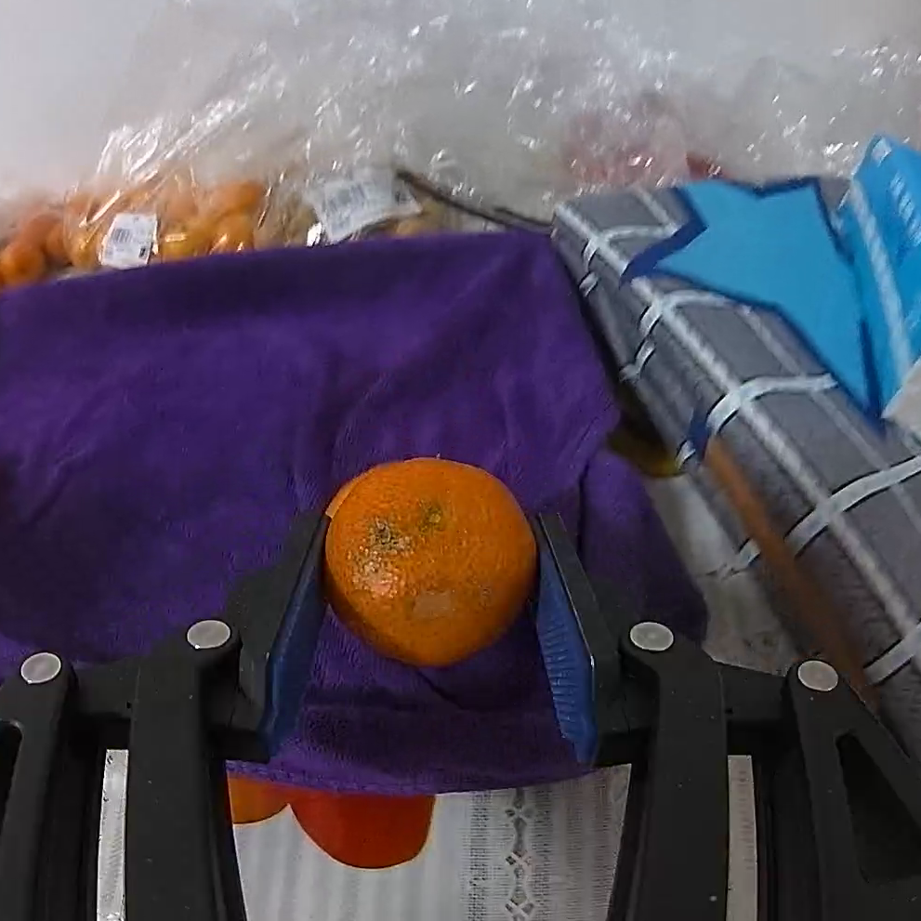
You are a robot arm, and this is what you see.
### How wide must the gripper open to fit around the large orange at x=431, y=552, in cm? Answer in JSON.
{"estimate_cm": 3.9}

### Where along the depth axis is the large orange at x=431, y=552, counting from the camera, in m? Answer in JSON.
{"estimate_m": 0.097}

